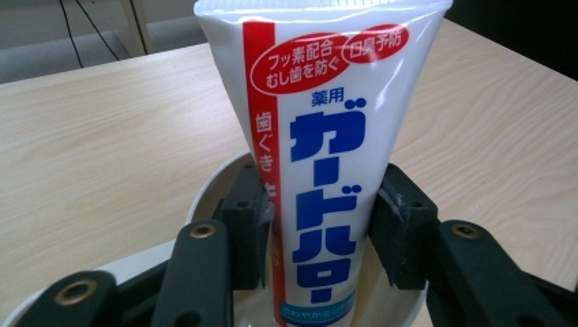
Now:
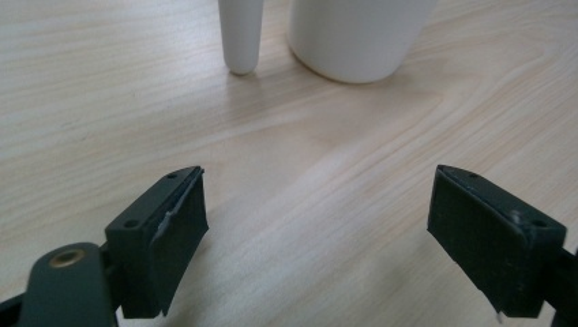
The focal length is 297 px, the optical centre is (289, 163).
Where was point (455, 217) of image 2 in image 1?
on the gripper
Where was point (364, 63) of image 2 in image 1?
out of view
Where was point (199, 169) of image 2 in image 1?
on the gripper
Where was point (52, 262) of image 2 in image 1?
on the gripper
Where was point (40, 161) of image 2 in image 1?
out of view
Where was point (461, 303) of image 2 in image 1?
out of view
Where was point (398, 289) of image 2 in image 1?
out of view
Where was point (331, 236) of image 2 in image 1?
out of view
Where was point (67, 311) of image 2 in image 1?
on the gripper
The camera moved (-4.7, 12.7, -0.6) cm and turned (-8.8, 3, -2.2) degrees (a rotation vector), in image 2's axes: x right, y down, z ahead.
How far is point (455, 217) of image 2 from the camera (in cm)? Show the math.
Same point in image 1: it moves with the camera, so can't triangulate
Estimated depth ~ 8.2 cm
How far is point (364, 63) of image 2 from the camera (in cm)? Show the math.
Same point in image 1: out of view, so can't triangulate
Estimated depth ~ 14.9 cm
